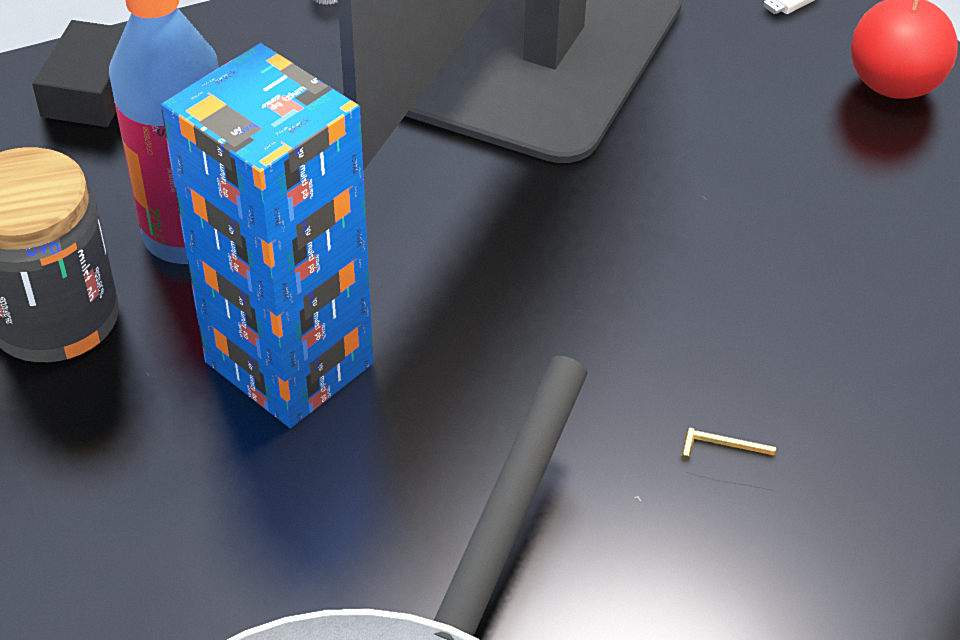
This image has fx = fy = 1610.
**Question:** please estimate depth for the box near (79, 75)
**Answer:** 110.0 cm

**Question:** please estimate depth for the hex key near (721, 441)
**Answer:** 93.0 cm

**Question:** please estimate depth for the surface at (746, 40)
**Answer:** 118.6 cm

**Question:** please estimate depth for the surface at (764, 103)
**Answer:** 113.8 cm

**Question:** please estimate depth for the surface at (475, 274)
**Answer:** 102.2 cm

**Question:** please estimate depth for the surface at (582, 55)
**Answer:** 115.6 cm

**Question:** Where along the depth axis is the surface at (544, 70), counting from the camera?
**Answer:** 114.4 cm

